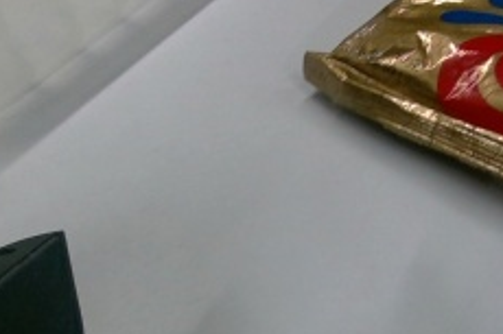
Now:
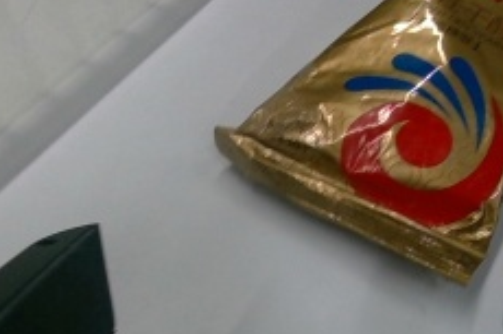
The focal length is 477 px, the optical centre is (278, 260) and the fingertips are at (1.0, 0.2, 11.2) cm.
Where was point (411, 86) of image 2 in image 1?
out of view
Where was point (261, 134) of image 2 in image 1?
[354, 59]
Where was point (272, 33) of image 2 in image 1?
out of view
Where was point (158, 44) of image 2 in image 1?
out of view
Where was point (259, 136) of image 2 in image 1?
[352, 61]
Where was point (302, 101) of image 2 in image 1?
[398, 29]
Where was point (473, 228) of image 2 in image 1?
out of view
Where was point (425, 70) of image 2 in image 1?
out of view
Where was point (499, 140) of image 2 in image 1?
out of view
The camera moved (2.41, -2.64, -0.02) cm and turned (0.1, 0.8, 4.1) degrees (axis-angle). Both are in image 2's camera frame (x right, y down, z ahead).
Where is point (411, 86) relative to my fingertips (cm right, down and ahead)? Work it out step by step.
Match in image 1: out of view, so can't triangulate
Depth by eye: about 15.0 cm
Right of the camera = (x - centre x) * depth / focal length = (411 - 278) * 15.0 / 477 = 4.2 cm
Down from the camera = (y - centre y) * depth / focal length = (86 - 260) * 15.0 / 477 = -5.5 cm
Offset = (right, down, depth) - fingertips = (4.2, -5.5, 15.0) - (1.0, 0.2, 11.2) = (3.2, -5.7, 3.8) cm
Between the fingers? no
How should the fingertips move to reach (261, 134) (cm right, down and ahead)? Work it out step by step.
Match in image 1: (354, 59)
Lens distortion: small
Corrected for the turn = (354, 59) rotated by (-0.1, -0.8, -4.1) degrees = (333, 56)
Shift in y = 56 - 134 = -78 px
Pixels from centre = 56 - 260 = -204 px
Depth = (focal length * move down - pixels from centre * move ahead) / shift = (477 * (-2.64) - (-204) * (-0.02)) / (-78) = (-1259.28 - 4.08) / (-78) = -1263.36 / (-78) = 16.2 cm
Right of the camera = (x - centre x) * depth / focal length = (261 - 278) * 16.2 / 477 = -0.6 cm
Down from the camera = (y - centre y) * depth / focal length = (134 - 260) * 16.2 / 477 = -4.3 cm
Offset = (right, down, depth) - fingertips = (-0.6, -4.3, 16.2) - (1.0, 0.2, 11.2) = (-1.6, -4.5, 5.0) cm
Between the fingers? no
